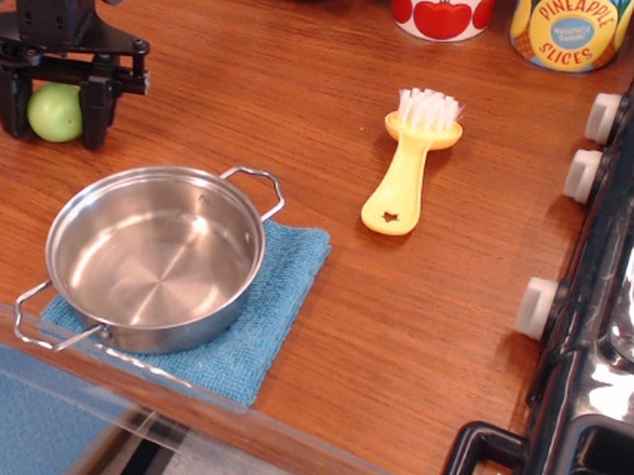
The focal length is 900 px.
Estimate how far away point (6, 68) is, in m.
0.47
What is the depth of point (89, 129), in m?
0.49
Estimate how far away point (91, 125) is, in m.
0.49
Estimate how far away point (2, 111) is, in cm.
49.3
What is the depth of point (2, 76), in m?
0.48
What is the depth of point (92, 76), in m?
0.47
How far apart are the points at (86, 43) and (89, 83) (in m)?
0.02
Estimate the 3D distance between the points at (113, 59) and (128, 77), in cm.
1.2
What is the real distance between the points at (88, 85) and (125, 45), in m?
0.03
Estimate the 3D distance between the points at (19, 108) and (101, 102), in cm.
5.5
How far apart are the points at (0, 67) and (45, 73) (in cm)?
2.3
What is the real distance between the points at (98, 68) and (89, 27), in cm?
2.3
